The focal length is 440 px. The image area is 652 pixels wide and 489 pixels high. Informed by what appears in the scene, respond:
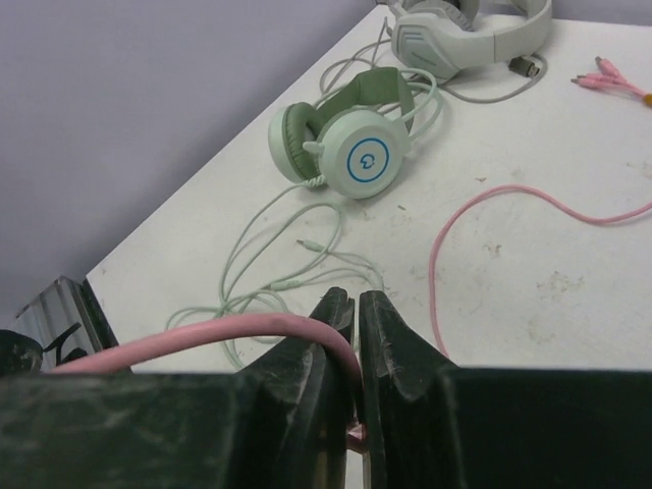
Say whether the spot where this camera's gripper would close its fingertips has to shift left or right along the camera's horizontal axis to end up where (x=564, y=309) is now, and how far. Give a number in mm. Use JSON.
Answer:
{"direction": "right", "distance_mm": 186}

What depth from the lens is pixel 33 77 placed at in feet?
2.036

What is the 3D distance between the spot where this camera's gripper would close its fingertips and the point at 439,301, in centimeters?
27.7

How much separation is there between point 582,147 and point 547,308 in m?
0.188

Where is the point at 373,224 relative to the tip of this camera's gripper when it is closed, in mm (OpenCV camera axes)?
(45, -41, 355)

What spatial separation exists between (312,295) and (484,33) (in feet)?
1.221

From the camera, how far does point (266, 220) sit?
59.7cm

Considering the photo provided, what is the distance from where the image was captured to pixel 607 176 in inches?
15.63

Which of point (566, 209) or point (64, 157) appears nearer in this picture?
point (566, 209)

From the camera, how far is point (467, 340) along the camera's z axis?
37.1cm

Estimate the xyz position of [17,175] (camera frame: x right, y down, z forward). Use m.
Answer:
(-0.433, -0.097, 0.658)

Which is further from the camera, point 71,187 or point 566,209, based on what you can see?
point 71,187

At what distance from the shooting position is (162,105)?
0.723 meters

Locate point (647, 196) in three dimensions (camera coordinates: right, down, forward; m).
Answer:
(0.287, -0.043, 0.367)

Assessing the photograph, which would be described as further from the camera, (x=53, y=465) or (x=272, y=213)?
(x=272, y=213)

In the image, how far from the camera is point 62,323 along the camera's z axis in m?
0.669

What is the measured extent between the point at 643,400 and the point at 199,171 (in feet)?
2.544

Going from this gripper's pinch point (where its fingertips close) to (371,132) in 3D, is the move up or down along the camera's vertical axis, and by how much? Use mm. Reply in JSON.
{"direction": "up", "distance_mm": 138}

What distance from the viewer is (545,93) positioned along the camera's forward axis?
499 mm

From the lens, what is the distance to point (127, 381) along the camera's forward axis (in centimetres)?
3.4

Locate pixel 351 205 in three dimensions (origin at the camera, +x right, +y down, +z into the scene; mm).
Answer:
(33, -48, 539)

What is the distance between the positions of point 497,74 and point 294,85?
0.368 metres

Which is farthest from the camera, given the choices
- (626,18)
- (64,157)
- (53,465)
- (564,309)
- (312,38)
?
(312,38)

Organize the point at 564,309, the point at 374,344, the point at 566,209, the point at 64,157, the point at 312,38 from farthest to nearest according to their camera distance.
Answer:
the point at 312,38 → the point at 64,157 → the point at 566,209 → the point at 564,309 → the point at 374,344

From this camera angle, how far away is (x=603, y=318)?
32.8 cm

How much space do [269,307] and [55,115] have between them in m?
0.432

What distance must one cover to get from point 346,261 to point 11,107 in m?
0.502
